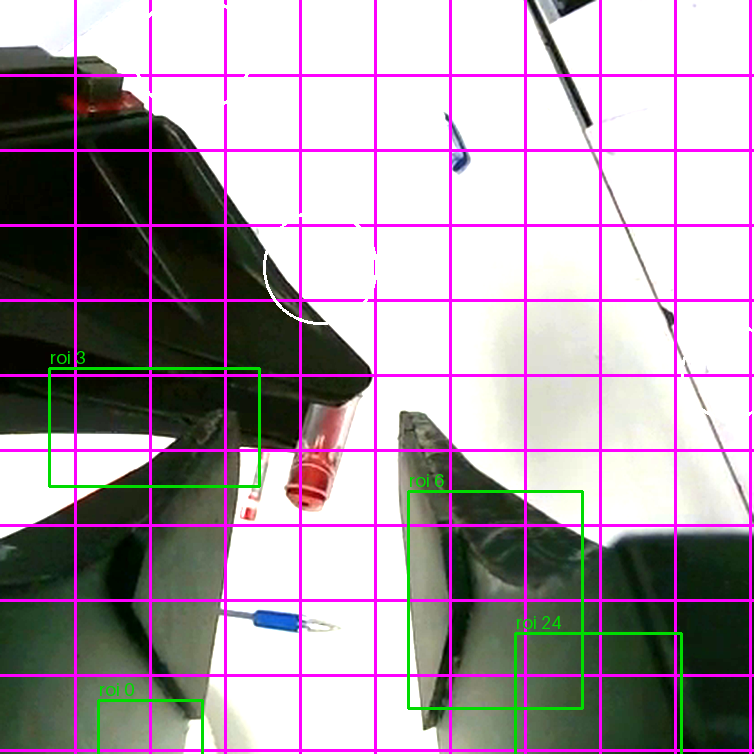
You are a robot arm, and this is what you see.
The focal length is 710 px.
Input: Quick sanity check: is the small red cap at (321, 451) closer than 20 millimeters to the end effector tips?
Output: Yep
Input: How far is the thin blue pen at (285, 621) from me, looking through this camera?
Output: 402 millimeters
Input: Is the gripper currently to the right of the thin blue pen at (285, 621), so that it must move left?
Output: Yep
